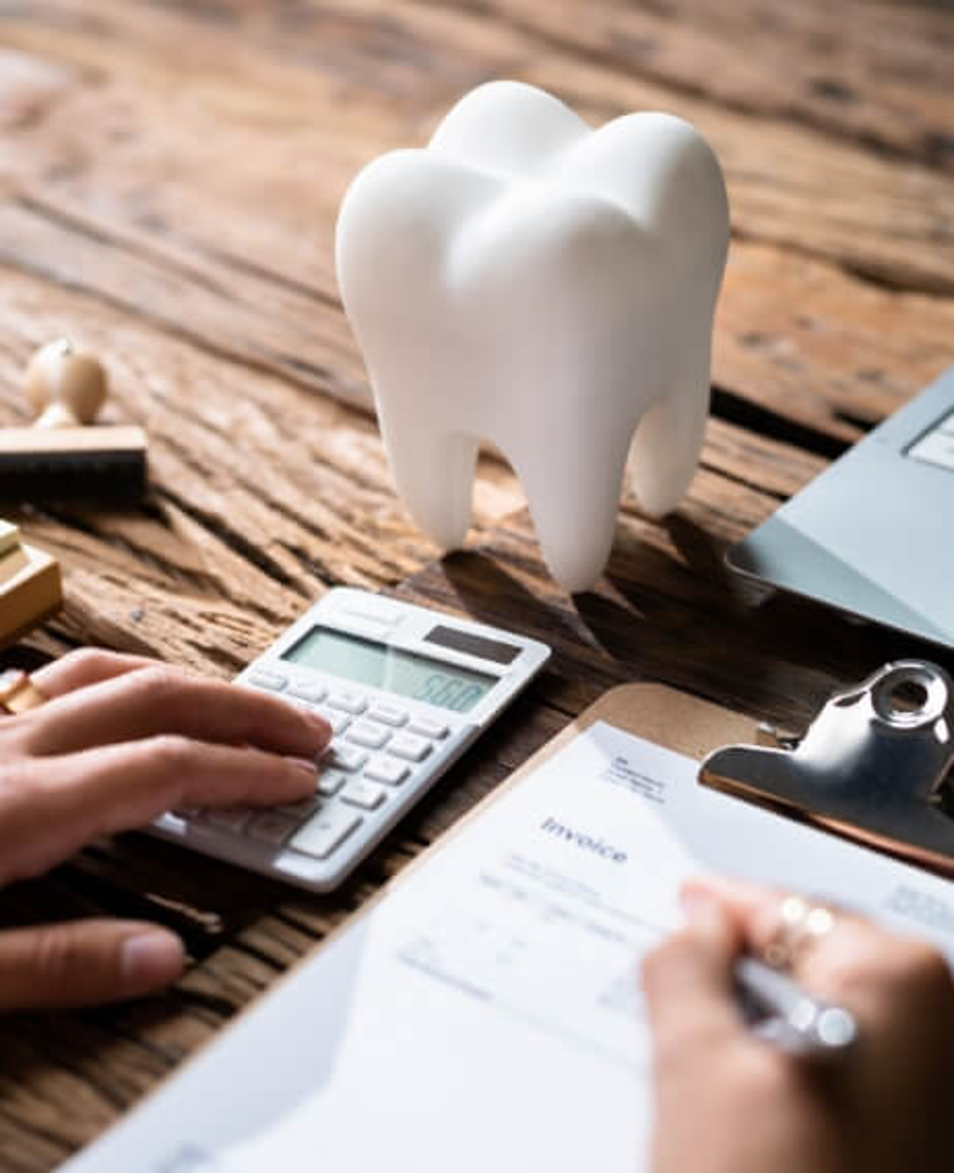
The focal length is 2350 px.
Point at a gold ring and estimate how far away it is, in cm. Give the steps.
Pixel: (796, 930)
Opposite edges: (769, 963), (818, 905)
Span in pixels = √((818 − 769)² + (963 − 905)²) = 76 px
Real span ≈ 2.1 cm
Depth = focal length × real span ÷ span in pixels = 2350 × 2.1 ÷ 76 = 64.9 cm
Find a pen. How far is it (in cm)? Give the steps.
Pixel: (791, 1012)
Opposite edges: (736, 973), (847, 1050)
Span in pixels = √((847 − 736)² + (1050 − 973)²) = 135 px
Real span ≈ 3.5 cm
Depth = focal length × real span ÷ span in pixels = 2350 × 3.5 ÷ 135 = 60.9 cm
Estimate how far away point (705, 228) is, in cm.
80.9
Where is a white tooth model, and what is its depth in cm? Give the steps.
Pixel: (539, 310)
Opposite edges: (527, 87), (568, 587)
Span in pixels = √((568 − 527)² + (587 − 87)²) = 502 px
Real span ≈ 17.1 cm
Depth = focal length × real span ÷ span in pixels = 2350 × 17.1 ÷ 502 = 80.0 cm
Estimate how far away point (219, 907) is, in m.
0.708
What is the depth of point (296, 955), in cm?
68.9
